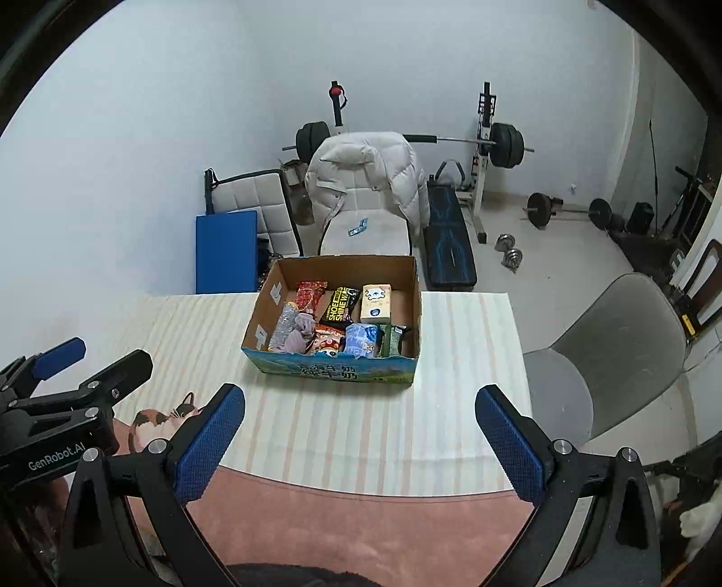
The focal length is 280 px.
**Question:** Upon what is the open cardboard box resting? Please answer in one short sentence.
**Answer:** The open cardboard box is resting on a table covered with a striped cloth.

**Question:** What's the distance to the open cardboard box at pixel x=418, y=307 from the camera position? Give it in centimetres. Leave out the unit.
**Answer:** 53.0

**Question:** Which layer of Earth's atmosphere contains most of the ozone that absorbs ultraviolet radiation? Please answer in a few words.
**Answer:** The stratosphere

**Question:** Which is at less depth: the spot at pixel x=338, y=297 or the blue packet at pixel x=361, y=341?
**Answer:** blue packet at pixel x=361, y=341

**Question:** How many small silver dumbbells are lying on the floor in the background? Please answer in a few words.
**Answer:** Two dumbbells

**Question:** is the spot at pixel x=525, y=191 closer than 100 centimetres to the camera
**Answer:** No.

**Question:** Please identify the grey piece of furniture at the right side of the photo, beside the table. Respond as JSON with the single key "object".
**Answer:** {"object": "chair"}

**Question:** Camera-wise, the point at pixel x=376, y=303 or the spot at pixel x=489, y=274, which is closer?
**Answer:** point at pixel x=376, y=303

